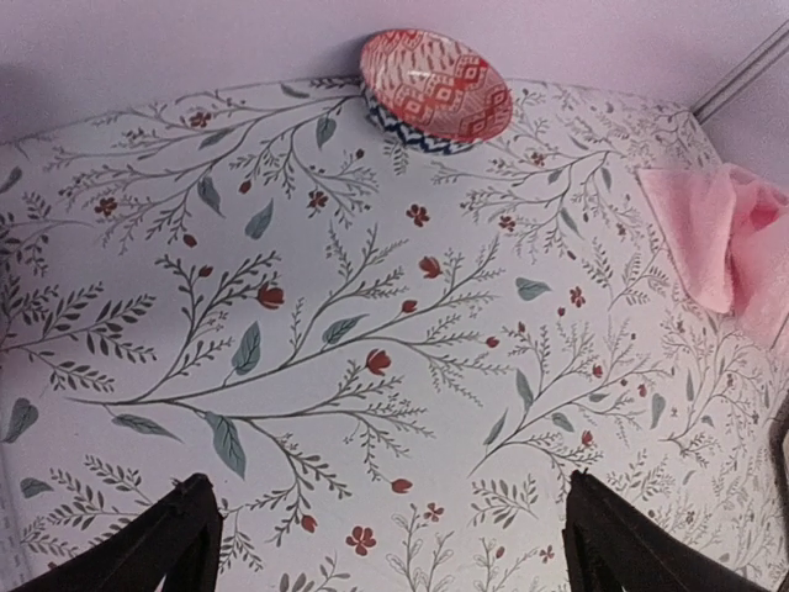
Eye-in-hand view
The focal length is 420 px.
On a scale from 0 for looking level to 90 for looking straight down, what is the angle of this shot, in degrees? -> 64
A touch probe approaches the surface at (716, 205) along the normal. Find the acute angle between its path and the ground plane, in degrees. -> 1
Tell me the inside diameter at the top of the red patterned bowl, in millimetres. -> 108
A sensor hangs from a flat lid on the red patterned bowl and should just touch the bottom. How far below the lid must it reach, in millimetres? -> 45
